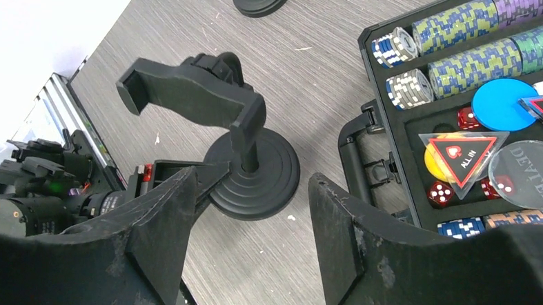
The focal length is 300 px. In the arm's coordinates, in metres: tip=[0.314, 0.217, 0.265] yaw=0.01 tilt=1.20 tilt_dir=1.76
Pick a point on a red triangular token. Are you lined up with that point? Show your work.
Red triangular token: pixel (461, 151)
Spot straight below the gripper: (342, 206)
Error right in the image ≈ 0.124 m
Error up in the image ≈ 0.043 m
Image right, in the arm's axes = (cos(yaw), sin(yaw)) = (cos(0.01), sin(0.01)) = (1.000, 0.010)
Image up, in the arm's axes = (-sin(yaw), cos(yaw)) = (-0.010, 1.000)
Move = error right × image right + error up × image up = 0.124 × (1.000, 0.010) + 0.043 × (-0.010, 1.000) = (0.124, 0.044) m
New position = tip + move = (0.314, 0.217) + (0.124, 0.044) = (0.438, 0.261) m
Length of the move = √(0.124² + 0.044²) = 0.132 m
Lined up (within 0.02 m)? 0.132 ≥ 0.02, so no
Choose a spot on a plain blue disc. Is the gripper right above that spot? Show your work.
Plain blue disc: pixel (500, 113)
Spot straight below the gripper: (342, 206)
Error right in the image ≈ 0.158 m
Error up in the image ≈ 0.073 m
Image right, in the arm's axes = (cos(yaw), sin(yaw)) = (cos(0.01), sin(0.01)) = (1.000, 0.010)
Image up, in the arm's axes = (-sin(yaw), cos(yaw)) = (-0.010, 1.000)
Move = error right × image right + error up × image up = 0.158 × (1.000, 0.010) + 0.073 × (-0.010, 1.000) = (0.157, 0.075) m
New position = tip + move = (0.314, 0.217) + (0.157, 0.075) = (0.471, 0.292) m
Length of the move = √(0.157² + 0.075²) = 0.174 m
Lined up (within 0.02 m)? 0.174 ≥ 0.02, so no
